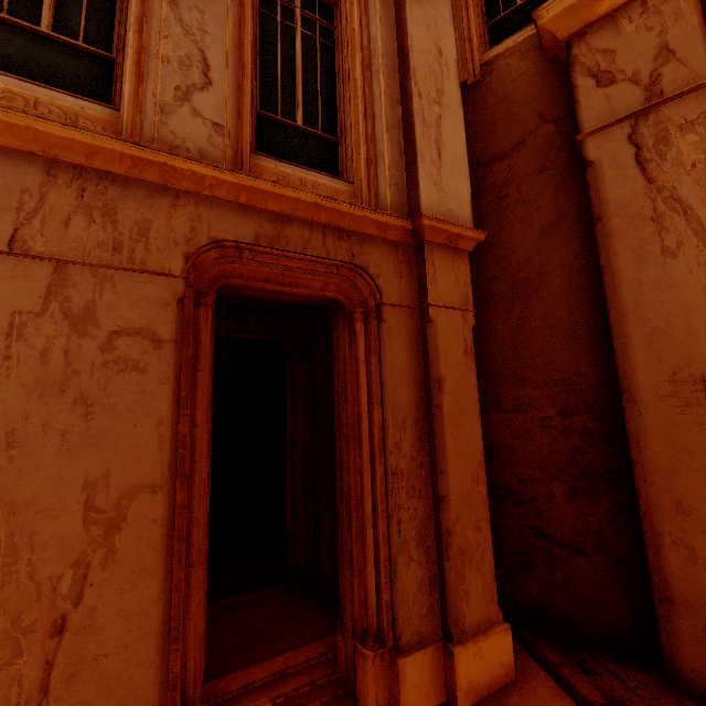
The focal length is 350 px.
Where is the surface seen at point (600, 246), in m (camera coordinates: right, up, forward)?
(2.85, 1.23, 4.07)

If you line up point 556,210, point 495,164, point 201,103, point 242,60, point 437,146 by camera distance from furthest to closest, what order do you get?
point 495,164
point 556,210
point 437,146
point 242,60
point 201,103

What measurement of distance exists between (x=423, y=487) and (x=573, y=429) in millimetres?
2133

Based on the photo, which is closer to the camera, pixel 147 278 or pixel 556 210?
pixel 147 278

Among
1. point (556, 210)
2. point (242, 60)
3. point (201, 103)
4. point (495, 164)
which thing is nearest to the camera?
point (201, 103)

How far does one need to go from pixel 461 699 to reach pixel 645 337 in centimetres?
389

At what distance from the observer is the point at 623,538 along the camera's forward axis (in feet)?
12.7

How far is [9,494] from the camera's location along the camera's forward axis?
2.09 meters

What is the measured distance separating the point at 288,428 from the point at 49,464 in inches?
137

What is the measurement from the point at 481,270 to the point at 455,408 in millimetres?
2429

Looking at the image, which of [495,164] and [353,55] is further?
[495,164]

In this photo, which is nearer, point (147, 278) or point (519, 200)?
point (147, 278)

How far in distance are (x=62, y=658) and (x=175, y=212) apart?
3026 mm

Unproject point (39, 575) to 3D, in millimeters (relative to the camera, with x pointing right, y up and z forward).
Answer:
(-1867, -1322, 2100)

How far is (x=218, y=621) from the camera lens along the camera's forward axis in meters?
4.31

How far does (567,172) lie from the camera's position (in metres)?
4.60

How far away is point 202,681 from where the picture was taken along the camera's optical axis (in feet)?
8.68

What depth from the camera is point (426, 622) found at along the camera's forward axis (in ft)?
10.8

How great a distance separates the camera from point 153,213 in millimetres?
2723

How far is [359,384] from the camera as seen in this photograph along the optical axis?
11.6 ft

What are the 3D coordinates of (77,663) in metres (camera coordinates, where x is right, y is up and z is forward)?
(-1.65, -1.86, 2.12)

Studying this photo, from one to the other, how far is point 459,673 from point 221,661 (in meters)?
2.37

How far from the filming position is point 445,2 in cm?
463
